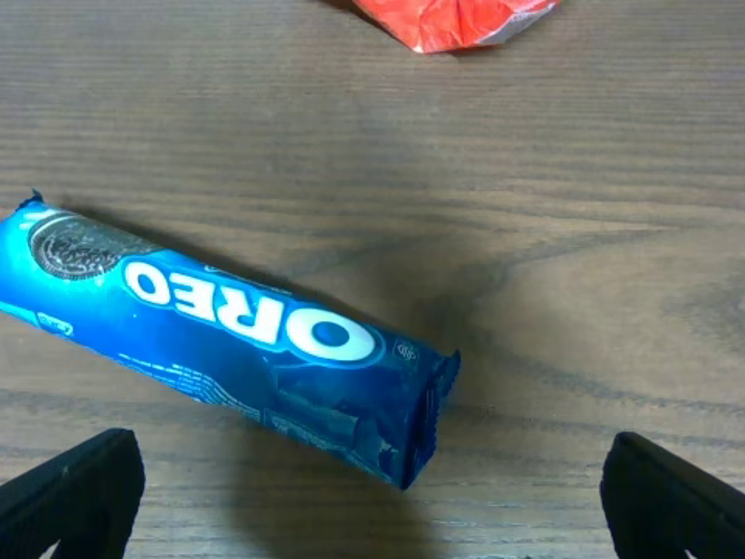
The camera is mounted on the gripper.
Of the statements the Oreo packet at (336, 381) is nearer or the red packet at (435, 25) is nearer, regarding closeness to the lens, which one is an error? the red packet is nearer
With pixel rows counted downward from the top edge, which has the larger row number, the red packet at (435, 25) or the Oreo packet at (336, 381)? the Oreo packet
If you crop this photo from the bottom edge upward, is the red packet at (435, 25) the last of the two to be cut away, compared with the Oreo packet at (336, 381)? yes
